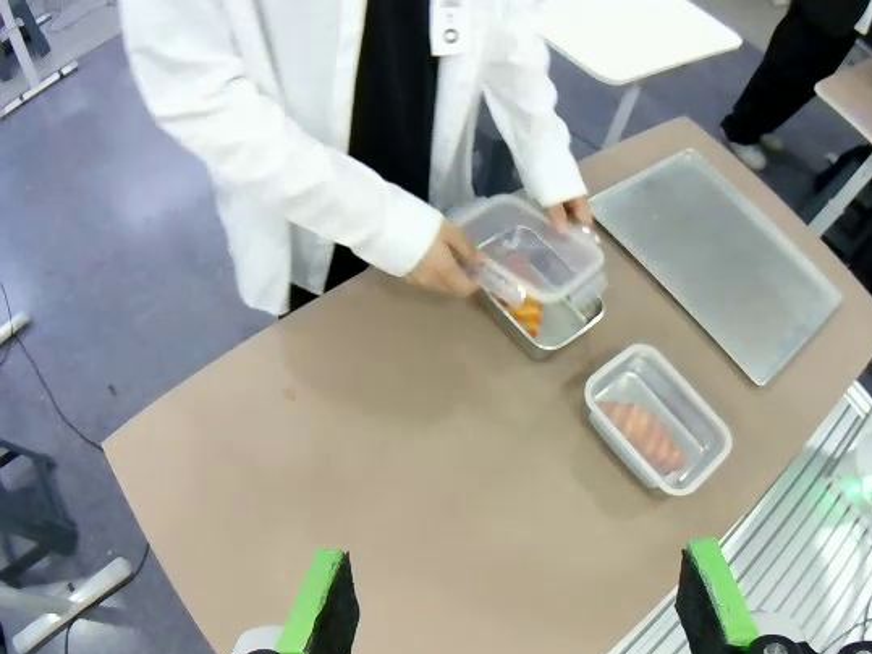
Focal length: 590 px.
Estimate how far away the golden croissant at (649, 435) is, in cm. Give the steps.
True size ≈ 11.8 cm
Edge pixels: (620, 403), (680, 469)
Apparent size = √((680 - 620)² + (469 - 403)²) = 89 px
Distance from the camera = focal length × true size / apparent size = 590 × 11.8 / 89 = 78.2 cm
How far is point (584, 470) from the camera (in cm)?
74.2
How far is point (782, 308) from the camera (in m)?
0.92
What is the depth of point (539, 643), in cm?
64.4
